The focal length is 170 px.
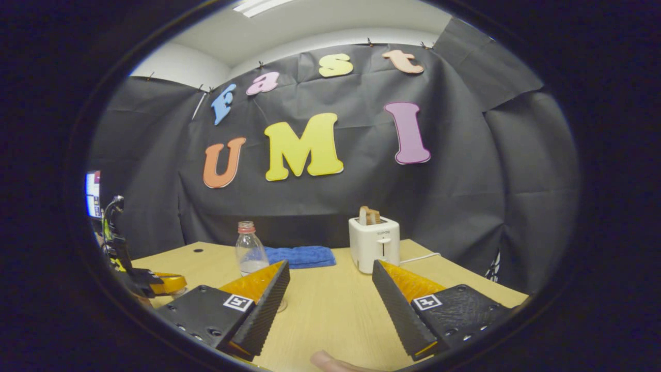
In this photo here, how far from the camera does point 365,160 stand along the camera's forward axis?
62.5cm

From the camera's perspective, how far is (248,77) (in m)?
0.827

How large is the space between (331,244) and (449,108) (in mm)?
863

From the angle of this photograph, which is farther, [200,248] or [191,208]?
[191,208]

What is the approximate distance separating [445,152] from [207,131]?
1397 mm

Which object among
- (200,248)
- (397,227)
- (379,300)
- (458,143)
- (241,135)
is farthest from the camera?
(241,135)

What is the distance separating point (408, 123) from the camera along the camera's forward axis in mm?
550

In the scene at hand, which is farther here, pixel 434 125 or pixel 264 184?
pixel 264 184

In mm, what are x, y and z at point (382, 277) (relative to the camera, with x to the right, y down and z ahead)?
(40, 78, 110)

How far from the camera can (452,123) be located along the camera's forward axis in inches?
19.69

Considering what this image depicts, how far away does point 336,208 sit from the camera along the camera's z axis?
655 mm

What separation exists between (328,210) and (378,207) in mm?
199

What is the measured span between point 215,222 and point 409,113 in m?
1.156

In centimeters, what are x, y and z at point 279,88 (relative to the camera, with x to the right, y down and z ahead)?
(-30.5, -66.7, 75.3)

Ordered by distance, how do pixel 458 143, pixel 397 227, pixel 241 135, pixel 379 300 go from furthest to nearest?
pixel 241 135
pixel 458 143
pixel 397 227
pixel 379 300

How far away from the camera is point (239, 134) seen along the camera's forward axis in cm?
79.0

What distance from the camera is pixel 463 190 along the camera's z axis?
49.7 centimetres

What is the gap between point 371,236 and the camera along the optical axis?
40.4cm

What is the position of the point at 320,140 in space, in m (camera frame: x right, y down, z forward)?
(-0.048, -0.239, 0.672)

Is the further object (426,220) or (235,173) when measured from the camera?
(235,173)

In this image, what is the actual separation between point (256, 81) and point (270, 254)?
3.890ft

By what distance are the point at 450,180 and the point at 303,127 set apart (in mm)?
676

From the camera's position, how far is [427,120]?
1.765 ft
